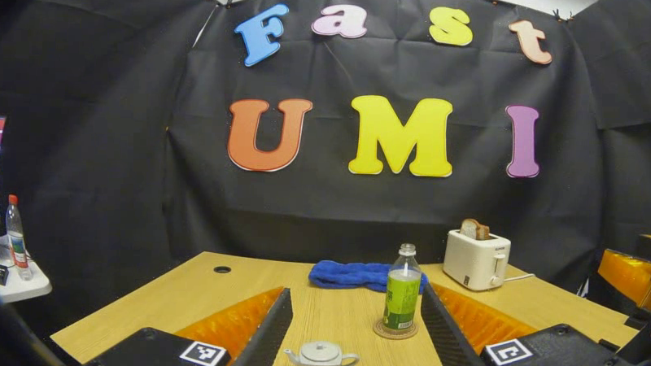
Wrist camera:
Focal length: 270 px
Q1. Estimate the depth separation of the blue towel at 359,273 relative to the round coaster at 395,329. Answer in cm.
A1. 26.5

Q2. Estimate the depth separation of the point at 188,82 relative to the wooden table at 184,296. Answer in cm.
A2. 40.6

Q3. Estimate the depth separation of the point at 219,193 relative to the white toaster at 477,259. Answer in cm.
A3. 31.1

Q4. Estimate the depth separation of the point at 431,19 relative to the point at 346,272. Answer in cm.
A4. 10.8

